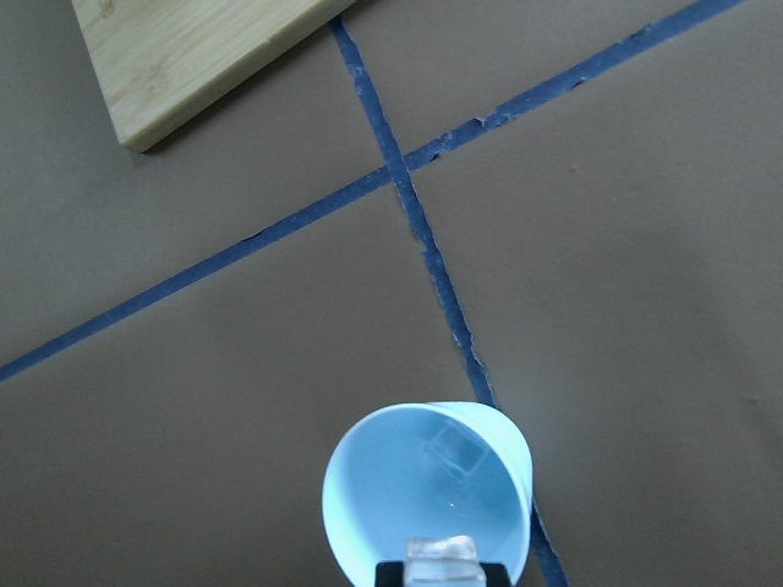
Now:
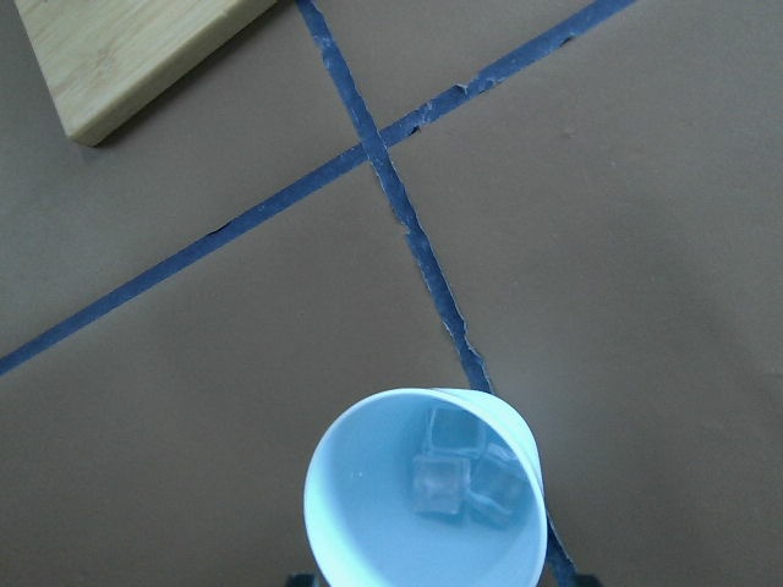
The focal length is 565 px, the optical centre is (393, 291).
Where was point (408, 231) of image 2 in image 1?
[424, 249]
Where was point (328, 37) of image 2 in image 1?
[361, 66]
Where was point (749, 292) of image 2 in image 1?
[729, 324]
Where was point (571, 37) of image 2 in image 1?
[582, 81]
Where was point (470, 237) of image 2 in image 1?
[480, 258]
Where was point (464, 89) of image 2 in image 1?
[481, 123]
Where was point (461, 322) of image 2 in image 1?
[469, 334]
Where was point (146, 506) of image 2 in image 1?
[176, 483]
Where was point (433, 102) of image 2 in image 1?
[453, 132]
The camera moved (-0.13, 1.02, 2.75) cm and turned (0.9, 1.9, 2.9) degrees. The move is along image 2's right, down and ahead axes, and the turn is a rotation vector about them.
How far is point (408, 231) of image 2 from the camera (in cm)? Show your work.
Match in image 1: (424, 249)
Lens distortion: small
With the camera's turn undone = (424, 249) rotated by (-0.9, -1.9, -2.9) degrees = (403, 257)
Parallax in y = 257 − 231 = 26 px
Pixels from centre = 257 − 291 = -34 px
Depth = (focal length × move down − pixels from centre × move ahead) ÷ parallax = (565 × 1.02 − (-34) × 2.75) ÷ 26 = (576.3 − (-93.5)) ÷ 26 = 669.8 ÷ 26 = 25.8 cm
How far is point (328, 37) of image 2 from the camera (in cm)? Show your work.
Match in image 1: (361, 66)
Lens distortion: small
With the camera's turn undone = (361, 66) rotated by (-0.9, -1.9, -2.9) degrees = (331, 78)
Parallax in y = 78 − 37 = 41 px
Pixels from centre = 78 − 291 = -213 px
Depth = (focal length × move down − pixels from centre × move ahead) ÷ parallax = (565 × 1.02 − (-213) × 2.75) ÷ 41 = (576.3 − (-585.75)) ÷ 41 = 1162.05 ÷ 41 = 28.3 cm
